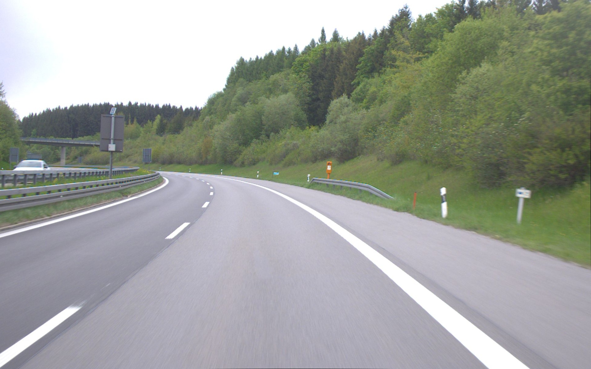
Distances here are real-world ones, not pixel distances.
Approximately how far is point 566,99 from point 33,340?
3086 centimetres

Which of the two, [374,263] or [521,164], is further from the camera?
[521,164]

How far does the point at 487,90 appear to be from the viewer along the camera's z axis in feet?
202

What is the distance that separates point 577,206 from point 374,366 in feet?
82.3

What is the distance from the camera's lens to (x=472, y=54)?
69261mm

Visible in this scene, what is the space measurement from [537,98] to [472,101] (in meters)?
15.0

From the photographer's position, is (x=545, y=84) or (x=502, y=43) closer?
(x=545, y=84)

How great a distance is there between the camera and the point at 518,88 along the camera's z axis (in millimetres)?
47897

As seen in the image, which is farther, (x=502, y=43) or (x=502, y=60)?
(x=502, y=43)

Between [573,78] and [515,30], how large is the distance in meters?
20.8

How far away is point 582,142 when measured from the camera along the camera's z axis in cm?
3550

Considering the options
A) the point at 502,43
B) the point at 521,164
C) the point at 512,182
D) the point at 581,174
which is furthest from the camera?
the point at 502,43

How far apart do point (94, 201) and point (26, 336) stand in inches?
1195

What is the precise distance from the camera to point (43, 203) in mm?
31114

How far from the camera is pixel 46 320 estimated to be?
34.6 feet

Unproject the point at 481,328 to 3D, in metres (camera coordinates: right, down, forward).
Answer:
(1.78, 1.40, 9.99)

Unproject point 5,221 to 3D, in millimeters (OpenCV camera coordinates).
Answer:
(-7053, 991, 25808)

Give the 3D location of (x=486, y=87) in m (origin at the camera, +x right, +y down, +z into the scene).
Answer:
(11.23, -5.41, 61.36)

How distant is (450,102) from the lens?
71.6 m

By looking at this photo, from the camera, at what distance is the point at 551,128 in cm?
3634

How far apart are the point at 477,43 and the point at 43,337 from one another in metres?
62.9

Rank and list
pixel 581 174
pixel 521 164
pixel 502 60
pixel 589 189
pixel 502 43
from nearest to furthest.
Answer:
pixel 589 189
pixel 581 174
pixel 521 164
pixel 502 60
pixel 502 43

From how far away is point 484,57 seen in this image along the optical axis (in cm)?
7047
